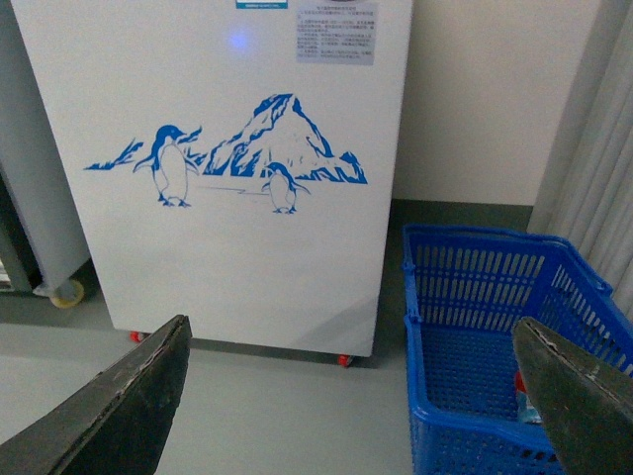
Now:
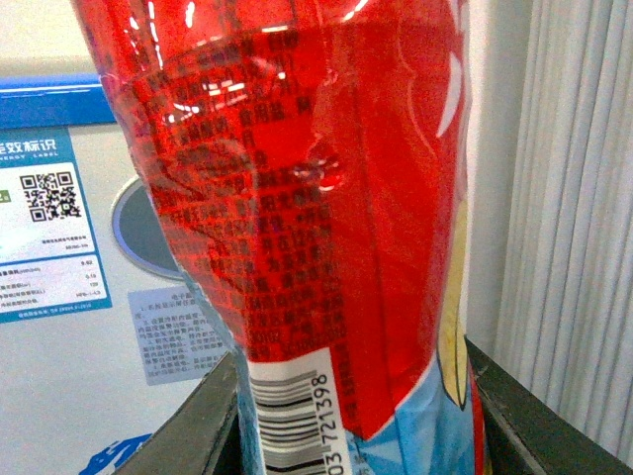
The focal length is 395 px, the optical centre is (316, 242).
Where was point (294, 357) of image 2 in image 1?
out of view
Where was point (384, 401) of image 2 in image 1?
out of view
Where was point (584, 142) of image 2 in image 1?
out of view
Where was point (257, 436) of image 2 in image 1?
moved
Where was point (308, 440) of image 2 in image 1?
out of view
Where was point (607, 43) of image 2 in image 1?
out of view
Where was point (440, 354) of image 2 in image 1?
moved
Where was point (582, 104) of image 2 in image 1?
out of view
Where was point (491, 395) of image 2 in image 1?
on the gripper
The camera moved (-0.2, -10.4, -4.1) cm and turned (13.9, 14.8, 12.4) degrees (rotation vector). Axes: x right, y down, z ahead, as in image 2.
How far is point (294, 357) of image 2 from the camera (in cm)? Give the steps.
In image 1: out of view, so can't triangulate
Estimated depth: about 6.2 cm
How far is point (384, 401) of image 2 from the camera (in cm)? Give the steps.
In image 1: out of view, so can't triangulate
Estimated depth: about 6.4 cm
